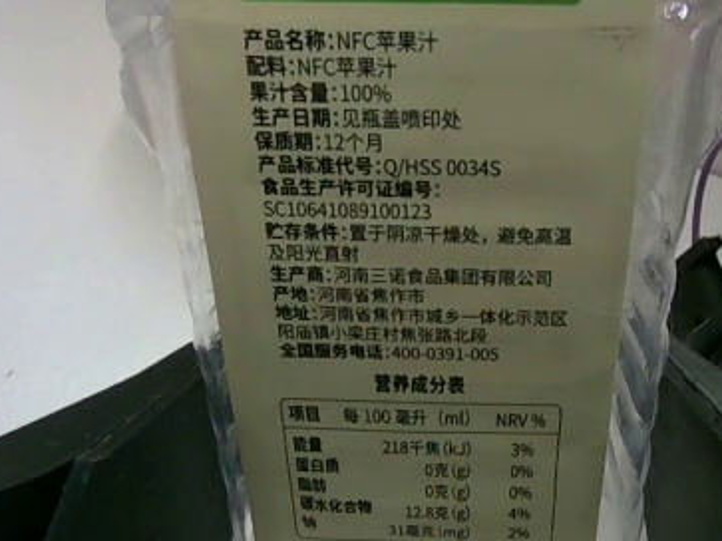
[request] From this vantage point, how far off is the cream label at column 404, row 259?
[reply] The range from the camera to the cream label at column 404, row 259 is 0.089 m.
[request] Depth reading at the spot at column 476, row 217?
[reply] The estimated depth of the spot at column 476, row 217 from the camera is 0.086 m.
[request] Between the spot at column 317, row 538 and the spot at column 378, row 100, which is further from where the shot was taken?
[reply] Seen from the camera, of the spot at column 378, row 100 and the spot at column 317, row 538 the further one is the spot at column 317, row 538.
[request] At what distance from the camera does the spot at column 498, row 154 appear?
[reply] The camera sees the spot at column 498, row 154 at a depth of 0.081 m.
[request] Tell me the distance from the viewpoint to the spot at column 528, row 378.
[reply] The spot at column 528, row 378 lies at roughly 0.096 m from the camera.
